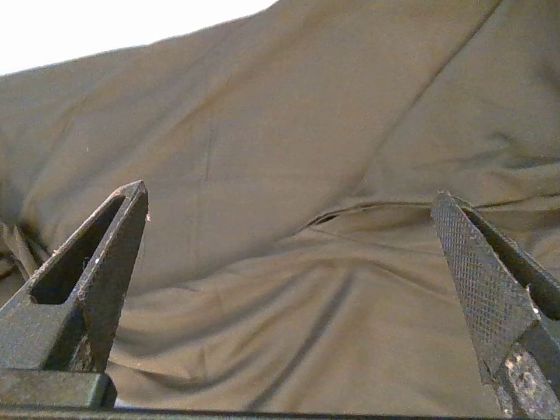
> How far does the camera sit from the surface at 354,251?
Roughly 9.1 inches
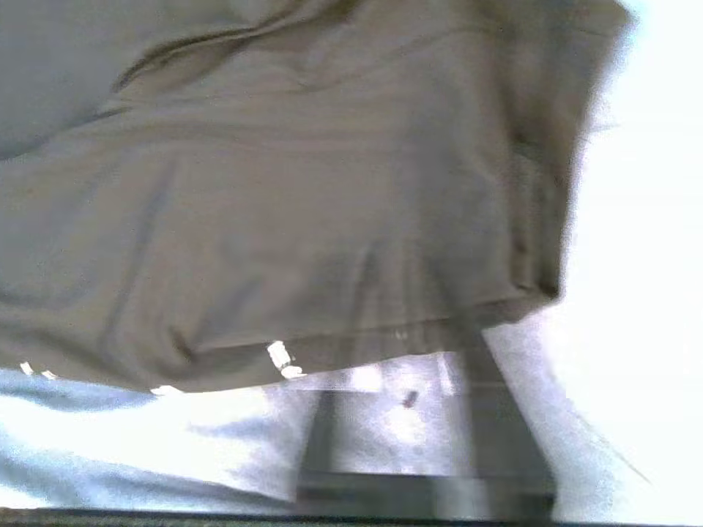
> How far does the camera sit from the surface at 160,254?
Roughly 10.4 inches
